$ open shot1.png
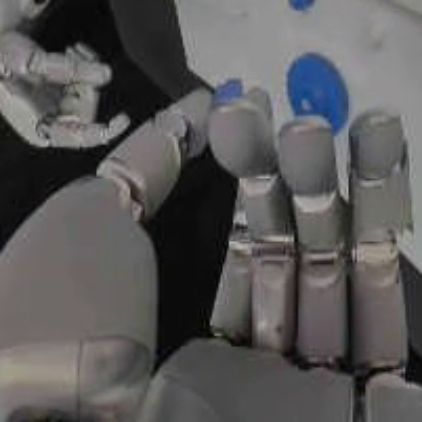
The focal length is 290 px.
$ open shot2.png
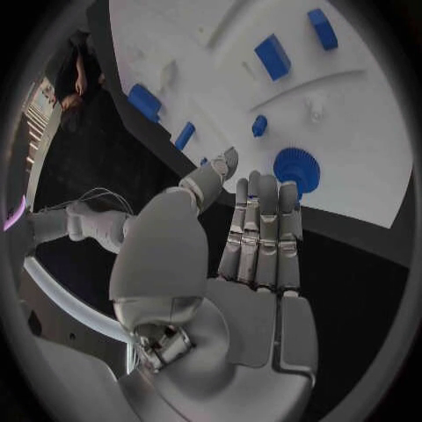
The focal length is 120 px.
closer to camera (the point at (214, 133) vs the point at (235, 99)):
The point at (235, 99).
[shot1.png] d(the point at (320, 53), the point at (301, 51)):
2 cm.
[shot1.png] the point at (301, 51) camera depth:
21 cm.
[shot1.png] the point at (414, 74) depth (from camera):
14 cm.
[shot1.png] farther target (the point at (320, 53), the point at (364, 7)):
The point at (320, 53).
